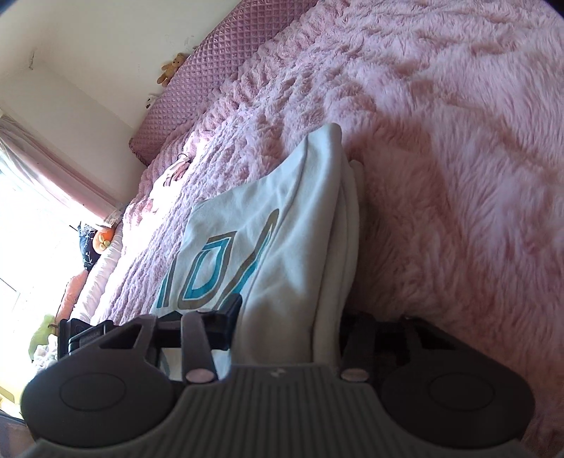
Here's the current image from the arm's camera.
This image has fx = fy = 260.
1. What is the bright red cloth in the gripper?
The cloth is pale grey, not red.
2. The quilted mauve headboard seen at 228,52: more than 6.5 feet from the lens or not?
no
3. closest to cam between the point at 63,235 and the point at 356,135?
the point at 356,135
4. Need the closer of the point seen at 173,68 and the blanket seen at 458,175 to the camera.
the blanket
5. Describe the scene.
A black gripper at the bottom of the view is at a pale grey cloth with teal markings, which lies on fuzzy mauve bedding. The view is tilted, with a quilted edge and a few small items beyond the bedding. A pale curtain and bright light are at the left.
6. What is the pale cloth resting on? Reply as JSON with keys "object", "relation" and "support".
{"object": "pale cloth", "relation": "on", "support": "fuzzy mauve bedding"}
